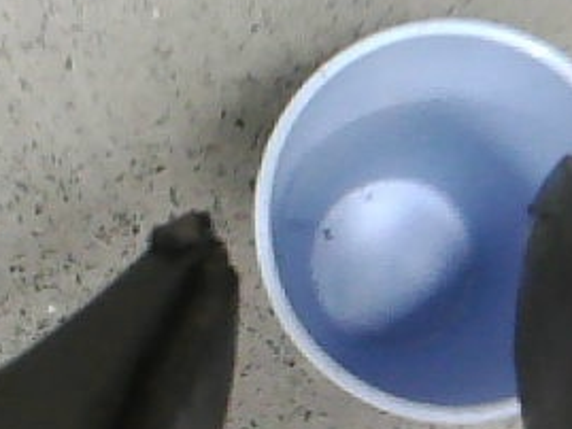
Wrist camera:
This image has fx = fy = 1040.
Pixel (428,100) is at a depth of 24.0 cm.
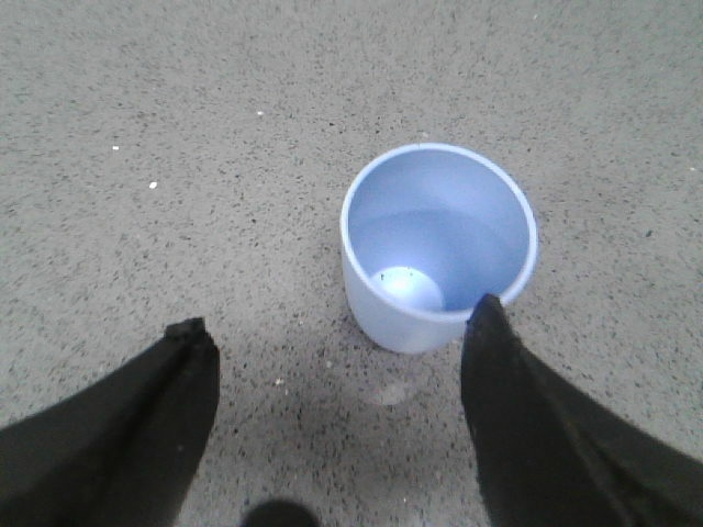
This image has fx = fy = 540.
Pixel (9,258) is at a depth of 31.2 cm.
